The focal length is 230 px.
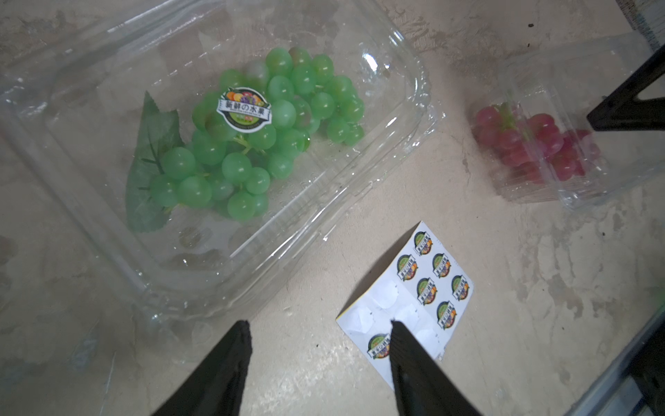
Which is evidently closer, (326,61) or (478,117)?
(326,61)

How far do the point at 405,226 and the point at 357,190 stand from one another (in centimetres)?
5.4

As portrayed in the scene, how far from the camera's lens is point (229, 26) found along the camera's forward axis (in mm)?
210

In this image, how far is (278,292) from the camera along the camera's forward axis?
0.591 feet

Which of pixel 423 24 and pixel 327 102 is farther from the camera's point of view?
pixel 423 24

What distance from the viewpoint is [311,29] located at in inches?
8.96

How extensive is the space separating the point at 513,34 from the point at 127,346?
488 millimetres

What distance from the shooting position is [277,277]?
18.2 cm

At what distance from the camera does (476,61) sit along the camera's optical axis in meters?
0.270

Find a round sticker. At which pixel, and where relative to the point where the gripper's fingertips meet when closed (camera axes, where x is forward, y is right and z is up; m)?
(244,109), offset (0.016, -0.037, 0.091)

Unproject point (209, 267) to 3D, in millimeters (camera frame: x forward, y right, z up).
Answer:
(172, -83, -45)

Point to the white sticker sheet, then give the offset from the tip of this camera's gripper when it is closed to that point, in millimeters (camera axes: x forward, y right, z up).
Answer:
(413, 287), offset (103, 78, -18)

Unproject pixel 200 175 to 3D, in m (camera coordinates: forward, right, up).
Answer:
(0.140, -0.073, 0.015)

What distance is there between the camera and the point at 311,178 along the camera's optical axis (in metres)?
0.200

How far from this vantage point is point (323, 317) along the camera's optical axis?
0.184 meters

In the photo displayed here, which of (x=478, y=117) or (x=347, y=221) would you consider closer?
(x=347, y=221)

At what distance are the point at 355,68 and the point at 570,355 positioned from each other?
33.7cm

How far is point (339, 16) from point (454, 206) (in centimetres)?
21.3

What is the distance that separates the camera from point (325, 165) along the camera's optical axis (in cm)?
20.5
